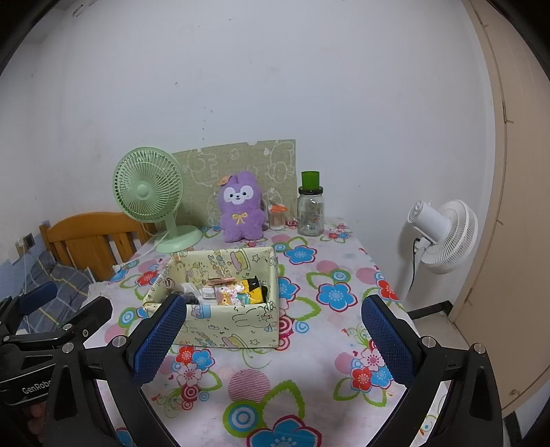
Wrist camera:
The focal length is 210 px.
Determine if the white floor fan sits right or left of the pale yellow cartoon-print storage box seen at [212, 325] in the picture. right
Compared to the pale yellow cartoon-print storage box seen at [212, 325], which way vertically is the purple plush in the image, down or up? up
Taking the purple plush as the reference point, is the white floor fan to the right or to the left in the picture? right
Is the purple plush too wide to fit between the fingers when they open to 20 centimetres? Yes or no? no
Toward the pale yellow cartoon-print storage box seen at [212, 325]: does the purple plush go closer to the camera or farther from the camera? closer
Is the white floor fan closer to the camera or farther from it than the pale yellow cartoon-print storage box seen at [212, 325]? farther
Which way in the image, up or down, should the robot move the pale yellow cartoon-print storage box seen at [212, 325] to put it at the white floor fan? up
